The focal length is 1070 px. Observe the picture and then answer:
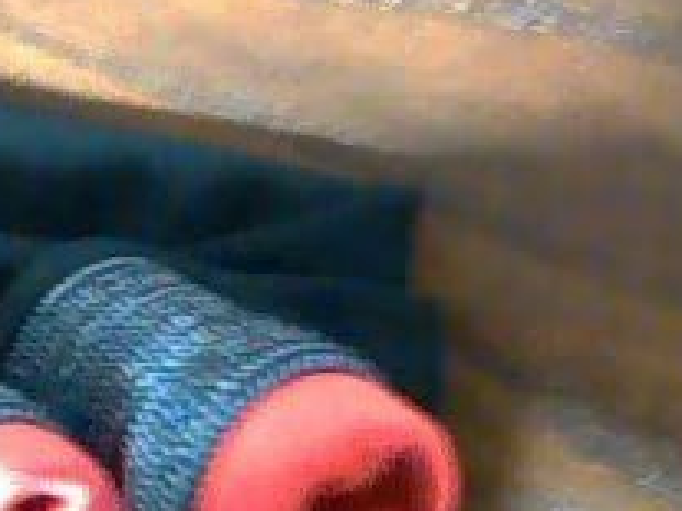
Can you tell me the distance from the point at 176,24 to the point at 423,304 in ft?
0.164

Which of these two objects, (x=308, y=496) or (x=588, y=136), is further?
(x=588, y=136)

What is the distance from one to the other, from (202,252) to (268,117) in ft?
0.064

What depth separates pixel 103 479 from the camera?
3.53 inches

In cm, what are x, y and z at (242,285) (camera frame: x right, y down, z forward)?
(-1.2, 0.4, 12.8)

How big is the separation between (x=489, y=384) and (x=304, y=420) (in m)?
0.049

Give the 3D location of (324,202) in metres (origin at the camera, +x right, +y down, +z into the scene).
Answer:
(-0.002, -0.007, 0.135)

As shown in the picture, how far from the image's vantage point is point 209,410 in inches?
3.54

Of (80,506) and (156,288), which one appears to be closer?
(80,506)

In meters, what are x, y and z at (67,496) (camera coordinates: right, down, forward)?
(-0.023, 0.020, 0.087)

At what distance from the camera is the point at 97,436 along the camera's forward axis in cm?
9.9

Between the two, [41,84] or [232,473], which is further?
[41,84]

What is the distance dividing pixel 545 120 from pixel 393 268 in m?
0.025

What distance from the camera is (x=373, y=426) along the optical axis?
0.087 metres

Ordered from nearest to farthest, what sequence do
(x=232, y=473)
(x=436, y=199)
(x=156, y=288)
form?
(x=232, y=473), (x=156, y=288), (x=436, y=199)

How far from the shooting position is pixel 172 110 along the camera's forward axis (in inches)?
5.61

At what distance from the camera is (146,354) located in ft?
0.326

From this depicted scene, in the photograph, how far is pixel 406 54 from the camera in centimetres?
13.5

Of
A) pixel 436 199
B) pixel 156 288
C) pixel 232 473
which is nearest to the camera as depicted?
pixel 232 473

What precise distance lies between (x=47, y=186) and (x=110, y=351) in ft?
0.161

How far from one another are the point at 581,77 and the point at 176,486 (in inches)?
2.77

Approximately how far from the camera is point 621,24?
0.422 feet

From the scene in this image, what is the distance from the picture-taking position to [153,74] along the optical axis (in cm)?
14.3
